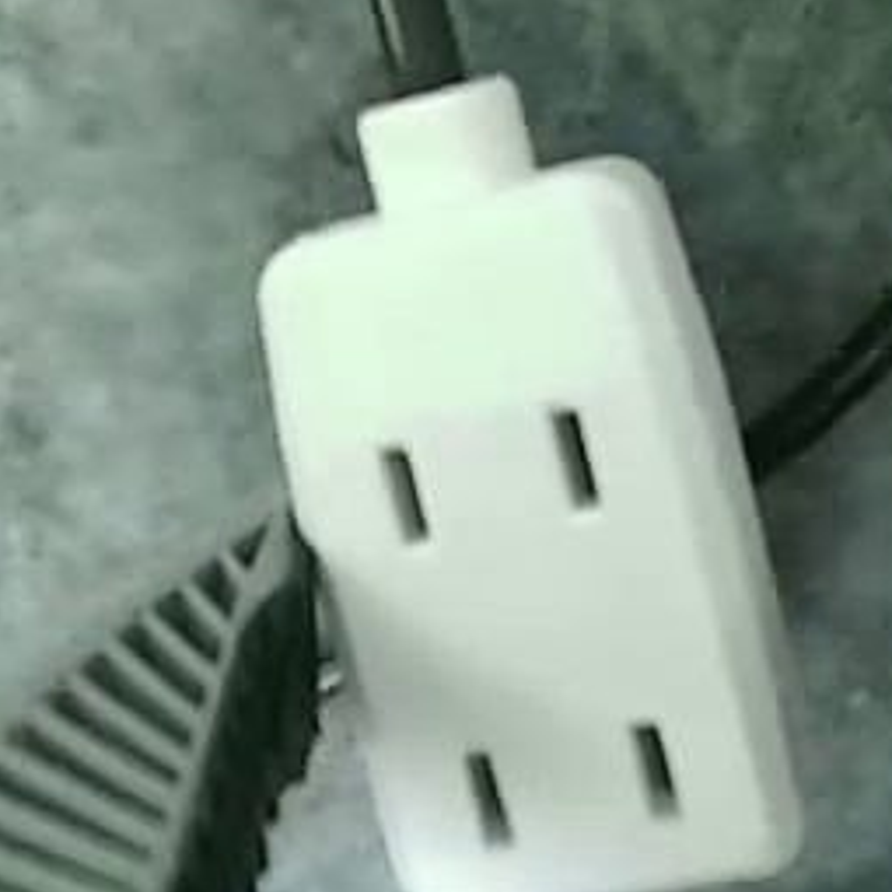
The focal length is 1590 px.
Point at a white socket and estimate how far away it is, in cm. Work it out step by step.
Location: (515, 613)
Endpoints: (319, 556), (739, 447)
Size in the image = √((739 - 319)² + (556 - 447)²) = 434 px
True size ≈ 2.8 cm
Distance from the camera = focal length × true size / size in the image = 1590 × 2.8 / 434 = 10.3 cm
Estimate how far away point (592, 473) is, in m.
0.10
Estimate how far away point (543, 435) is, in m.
0.10
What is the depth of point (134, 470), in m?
0.12
